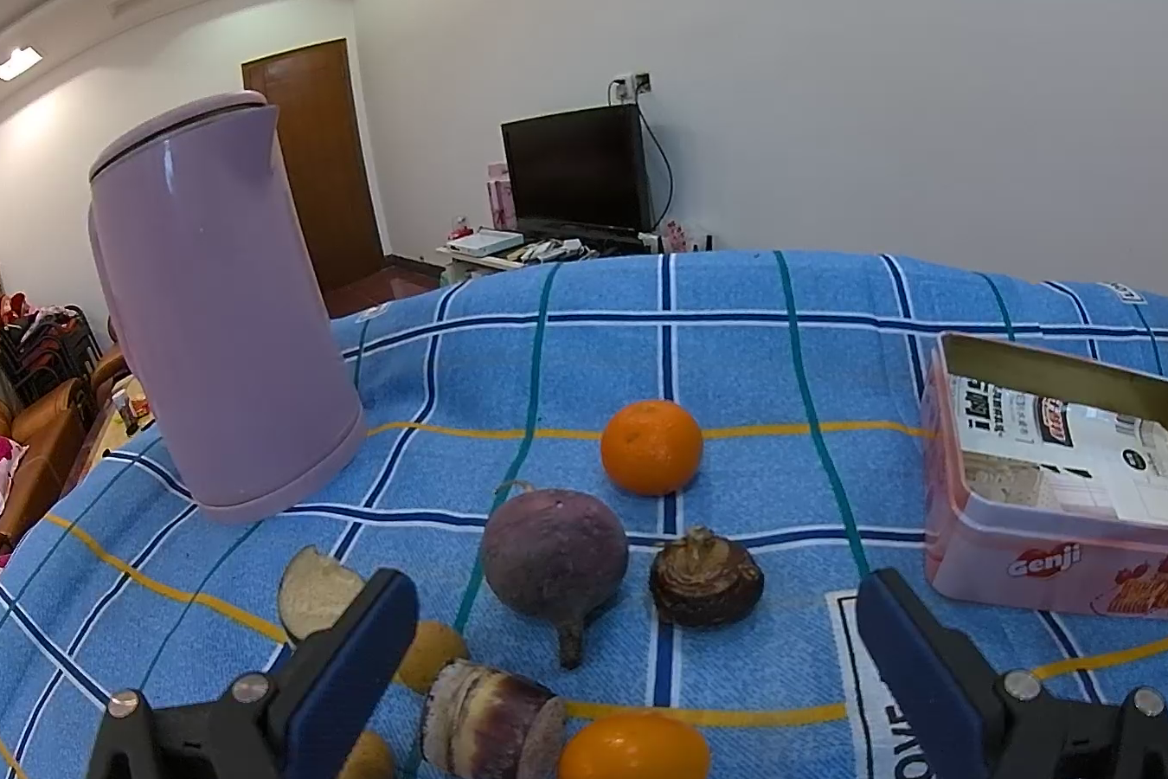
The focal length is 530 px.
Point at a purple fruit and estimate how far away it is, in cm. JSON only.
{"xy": [555, 555], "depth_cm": 16.5}
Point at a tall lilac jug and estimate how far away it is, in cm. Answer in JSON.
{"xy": [209, 289], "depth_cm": 19.5}
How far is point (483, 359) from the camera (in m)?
0.324
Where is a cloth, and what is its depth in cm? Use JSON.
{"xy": [488, 383], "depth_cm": 31.8}
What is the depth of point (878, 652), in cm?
9.3
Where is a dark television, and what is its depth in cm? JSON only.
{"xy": [574, 164], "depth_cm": 174.3}
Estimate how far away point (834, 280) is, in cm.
31.9
